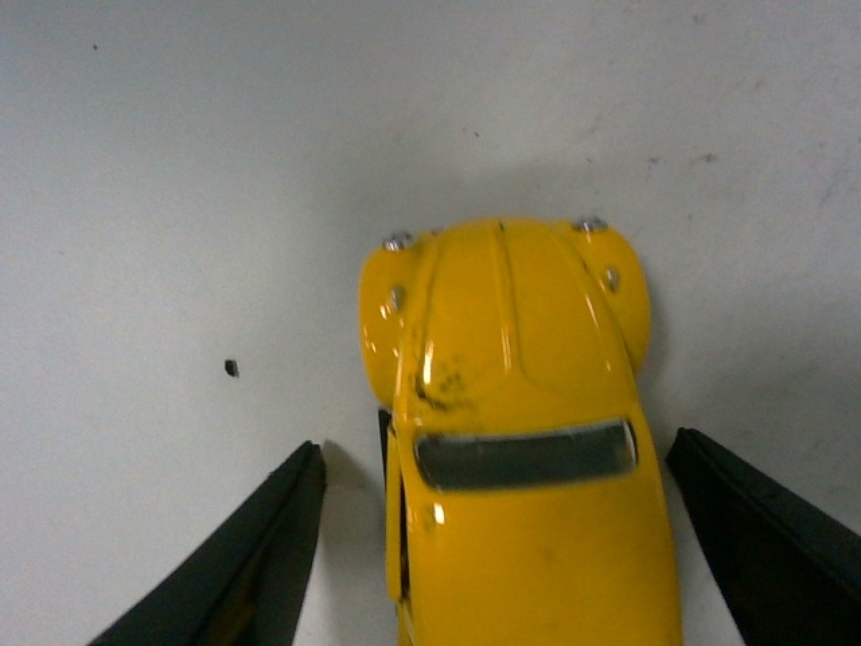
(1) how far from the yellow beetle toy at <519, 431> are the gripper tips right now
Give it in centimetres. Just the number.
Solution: 2.4
